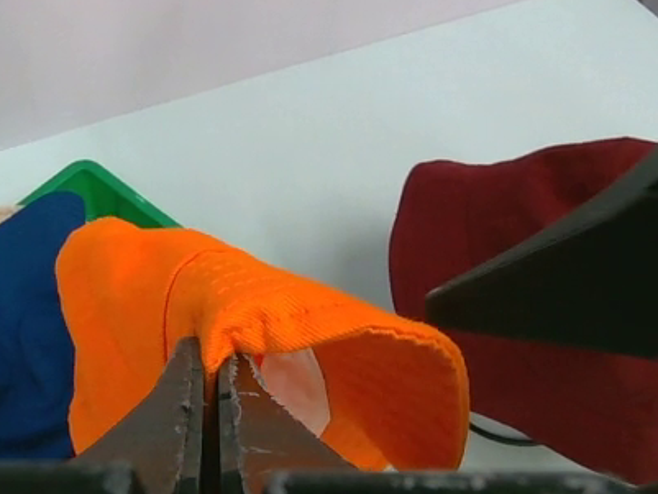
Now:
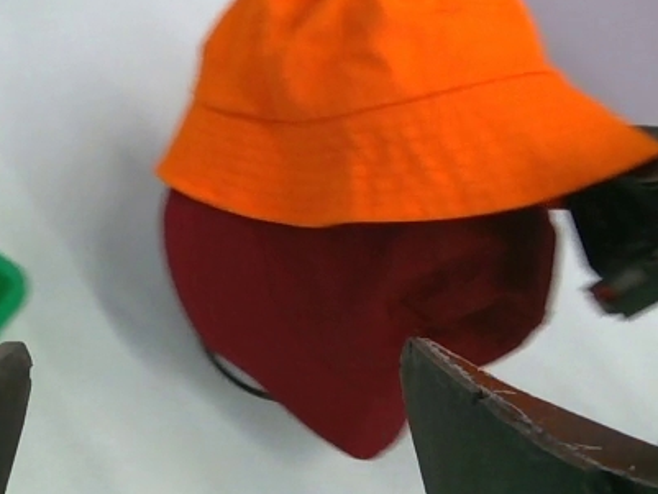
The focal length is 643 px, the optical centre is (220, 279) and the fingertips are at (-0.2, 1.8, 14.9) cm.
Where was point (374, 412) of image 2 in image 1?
[647, 440]
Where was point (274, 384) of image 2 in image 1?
[538, 426]
